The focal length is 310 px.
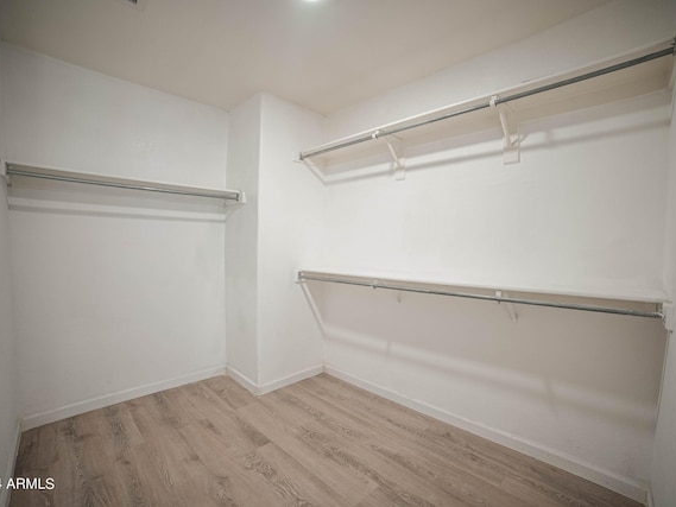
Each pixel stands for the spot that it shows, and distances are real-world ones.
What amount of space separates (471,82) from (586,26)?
630mm

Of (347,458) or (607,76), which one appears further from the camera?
(347,458)

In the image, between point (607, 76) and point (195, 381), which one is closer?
point (607, 76)

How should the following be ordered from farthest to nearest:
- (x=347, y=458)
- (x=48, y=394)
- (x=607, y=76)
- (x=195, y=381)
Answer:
(x=195, y=381) > (x=48, y=394) > (x=347, y=458) > (x=607, y=76)

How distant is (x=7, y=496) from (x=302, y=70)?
9.79ft

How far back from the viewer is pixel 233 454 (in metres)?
1.90

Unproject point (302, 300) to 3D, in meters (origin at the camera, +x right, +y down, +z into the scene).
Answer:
(-0.34, 0.46, 2.97)

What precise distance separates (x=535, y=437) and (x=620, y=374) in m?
0.61

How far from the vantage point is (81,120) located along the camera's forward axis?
2.34 metres

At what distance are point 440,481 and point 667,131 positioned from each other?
6.86ft

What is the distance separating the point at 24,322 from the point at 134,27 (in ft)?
6.70

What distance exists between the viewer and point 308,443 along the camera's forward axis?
199 centimetres

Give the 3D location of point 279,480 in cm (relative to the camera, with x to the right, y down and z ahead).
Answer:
(-31, 123, 168)

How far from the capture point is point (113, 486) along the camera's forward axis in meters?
1.66

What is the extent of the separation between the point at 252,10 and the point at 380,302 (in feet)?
7.04

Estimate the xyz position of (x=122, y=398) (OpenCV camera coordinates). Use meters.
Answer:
(-1.72, 1.16, 2.53)

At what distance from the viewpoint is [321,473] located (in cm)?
173

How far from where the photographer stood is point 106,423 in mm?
2240

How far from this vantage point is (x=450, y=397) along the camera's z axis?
216 centimetres

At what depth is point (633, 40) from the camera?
58.2 inches

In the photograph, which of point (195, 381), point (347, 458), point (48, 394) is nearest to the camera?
point (347, 458)

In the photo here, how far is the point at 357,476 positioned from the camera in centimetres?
169
